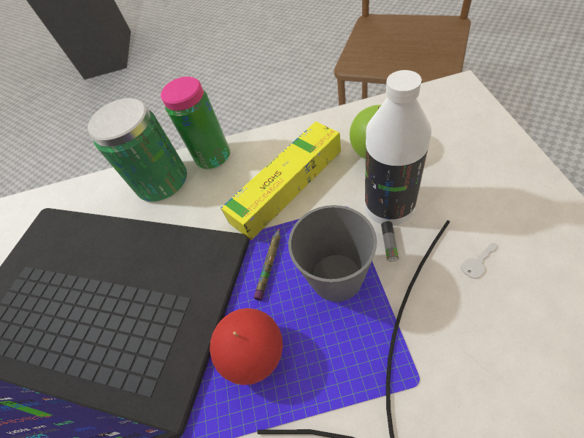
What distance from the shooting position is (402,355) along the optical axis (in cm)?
37.0

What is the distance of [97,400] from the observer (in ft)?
1.25

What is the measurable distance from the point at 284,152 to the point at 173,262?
21.3 centimetres

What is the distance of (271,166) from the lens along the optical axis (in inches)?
19.46

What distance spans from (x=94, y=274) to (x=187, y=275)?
0.441 ft

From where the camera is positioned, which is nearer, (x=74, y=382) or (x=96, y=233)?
(x=74, y=382)

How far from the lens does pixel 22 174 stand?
199.4cm

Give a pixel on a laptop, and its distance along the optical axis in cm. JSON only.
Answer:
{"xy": [109, 324], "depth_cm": 42.9}

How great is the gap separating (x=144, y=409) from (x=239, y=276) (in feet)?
0.57

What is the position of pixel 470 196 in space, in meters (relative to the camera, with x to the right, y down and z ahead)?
(0.233, -0.029, 0.464)

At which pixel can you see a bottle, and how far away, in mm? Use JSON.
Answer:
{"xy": [396, 151], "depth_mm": 349}

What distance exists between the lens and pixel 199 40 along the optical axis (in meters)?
2.51

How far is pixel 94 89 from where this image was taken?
2.37 meters

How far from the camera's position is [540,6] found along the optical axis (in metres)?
2.09

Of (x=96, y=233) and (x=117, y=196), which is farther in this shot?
(x=117, y=196)

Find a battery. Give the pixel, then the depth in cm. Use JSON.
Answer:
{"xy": [390, 241], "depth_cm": 43.0}

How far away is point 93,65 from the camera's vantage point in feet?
7.85

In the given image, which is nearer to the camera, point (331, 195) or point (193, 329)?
point (193, 329)

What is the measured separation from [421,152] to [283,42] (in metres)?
2.25

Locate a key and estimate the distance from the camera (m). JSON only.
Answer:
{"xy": [477, 263], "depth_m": 0.410}

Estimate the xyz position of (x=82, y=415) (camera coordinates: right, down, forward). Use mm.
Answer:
(-201, 189, 340)
